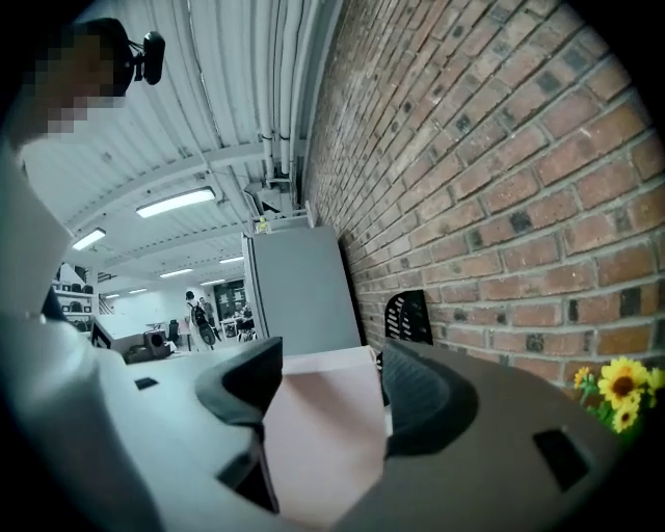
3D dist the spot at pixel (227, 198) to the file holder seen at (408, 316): 2351mm
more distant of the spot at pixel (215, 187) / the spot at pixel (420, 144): The spot at pixel (215, 187)
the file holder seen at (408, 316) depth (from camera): 422mm
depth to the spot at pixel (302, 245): 882mm
